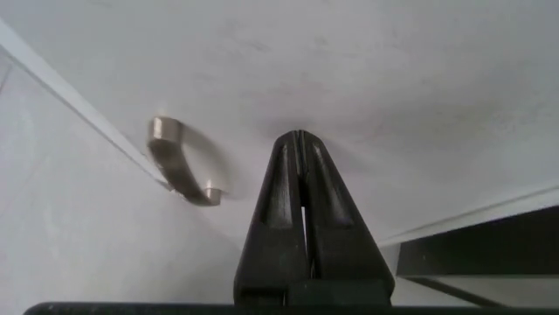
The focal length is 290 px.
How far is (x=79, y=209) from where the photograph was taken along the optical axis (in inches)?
32.47

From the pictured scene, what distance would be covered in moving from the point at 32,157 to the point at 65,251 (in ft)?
1.14

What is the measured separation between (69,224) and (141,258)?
0.24 meters

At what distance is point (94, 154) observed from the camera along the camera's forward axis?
89.7cm

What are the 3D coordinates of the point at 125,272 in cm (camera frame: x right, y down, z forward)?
(-40.5, 30.9, 75.3)

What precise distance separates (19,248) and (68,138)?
0.34 metres

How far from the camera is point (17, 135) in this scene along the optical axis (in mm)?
933

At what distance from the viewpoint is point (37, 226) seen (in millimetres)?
808

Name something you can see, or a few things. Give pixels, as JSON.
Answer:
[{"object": "handle", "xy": [179, 162]}]

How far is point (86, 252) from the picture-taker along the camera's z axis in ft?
2.54

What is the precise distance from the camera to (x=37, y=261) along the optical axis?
76.6cm

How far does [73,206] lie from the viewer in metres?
0.83

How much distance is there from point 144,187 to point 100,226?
0.16m

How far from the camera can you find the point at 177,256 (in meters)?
0.77

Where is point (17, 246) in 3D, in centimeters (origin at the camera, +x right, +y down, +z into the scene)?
(-72.2, 24.9, 78.3)
